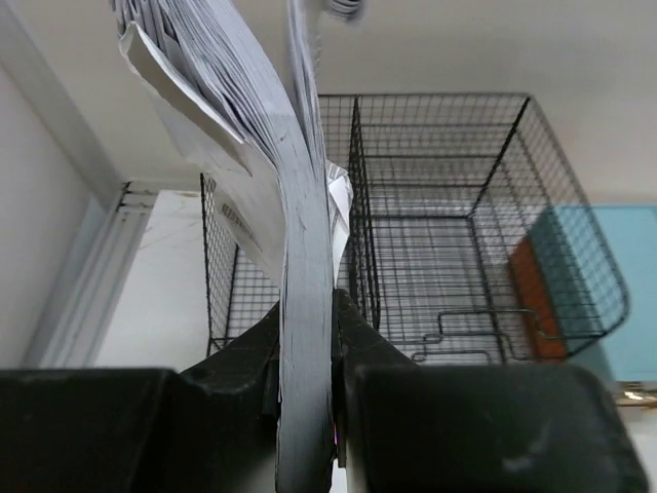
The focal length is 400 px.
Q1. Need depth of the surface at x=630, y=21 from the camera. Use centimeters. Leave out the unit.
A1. 43.7

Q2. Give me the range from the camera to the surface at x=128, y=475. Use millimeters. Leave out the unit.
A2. 29

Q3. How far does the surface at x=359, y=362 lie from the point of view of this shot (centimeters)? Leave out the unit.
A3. 8.0

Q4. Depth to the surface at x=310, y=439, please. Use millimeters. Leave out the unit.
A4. 79

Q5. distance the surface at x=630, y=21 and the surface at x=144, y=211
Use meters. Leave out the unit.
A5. 0.740

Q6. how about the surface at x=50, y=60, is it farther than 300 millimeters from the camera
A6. Yes

